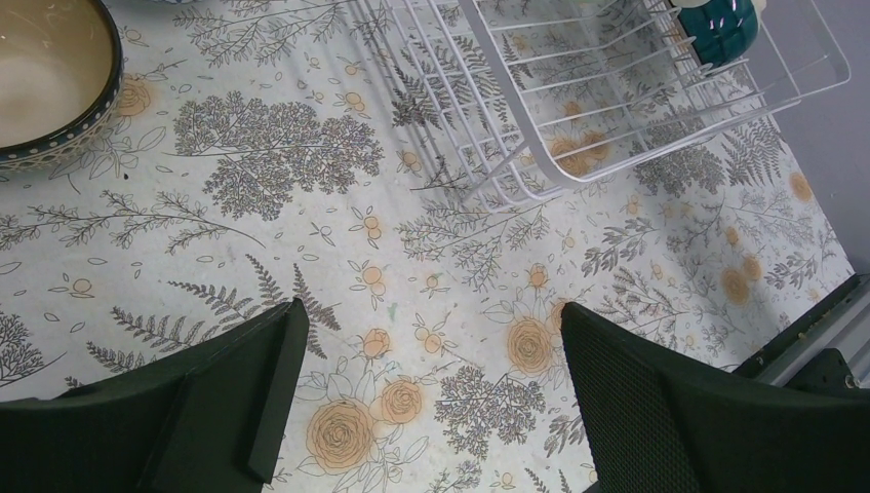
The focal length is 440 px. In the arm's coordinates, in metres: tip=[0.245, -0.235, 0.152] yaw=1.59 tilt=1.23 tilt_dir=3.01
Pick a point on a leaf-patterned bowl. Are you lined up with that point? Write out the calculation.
Leaf-patterned bowl: pixel (62, 59)
Spot straight below the gripper: (340, 348)
Error right in the picture ~ -0.169 m
Error up in the picture ~ 0.146 m
Picture right, in the arm's axes = (cos(yaw), sin(yaw)) = (cos(1.59), sin(1.59)) = (-0.019, 1.000)
Picture up, in the arm's axes = (-sin(yaw), cos(yaw)) = (-1.000, -0.019)
Move = error right * picture right + error up * picture up = -0.169 * (-0.019, 1.000) + 0.146 * (-1.000, -0.019) = (-0.143, -0.172) m
Goal = tip + move = (0.245, -0.235) + (-0.143, -0.172) = (0.102, -0.407) m
Length of the move = sqrt((-0.143)**2 + (-0.172)**2) = 0.224 m
Lined up (within 0.02 m)? 0.224 >= 0.02, so no
